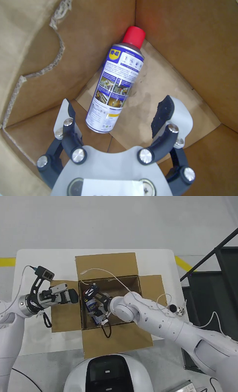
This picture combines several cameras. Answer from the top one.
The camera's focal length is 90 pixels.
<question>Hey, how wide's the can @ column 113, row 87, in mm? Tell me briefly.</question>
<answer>The can @ column 113, row 87 is approximately 58 mm in width.</answer>
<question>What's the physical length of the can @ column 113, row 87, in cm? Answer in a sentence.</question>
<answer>The longest visible dimension of the can @ column 113, row 87 is 19.8 cm.</answer>
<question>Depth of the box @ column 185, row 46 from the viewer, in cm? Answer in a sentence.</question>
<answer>From the viewpoint of this photo, the box @ column 185, row 46 is 10.0 cm away.</answer>
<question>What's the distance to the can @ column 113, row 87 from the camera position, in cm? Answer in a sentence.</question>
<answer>The range from the camera to the can @ column 113, row 87 is 14.5 cm.</answer>
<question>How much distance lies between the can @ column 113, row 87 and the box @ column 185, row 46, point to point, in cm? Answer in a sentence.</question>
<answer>The distance of the can @ column 113, row 87 from the box @ column 185, row 46 is about 11.1 cm.</answer>
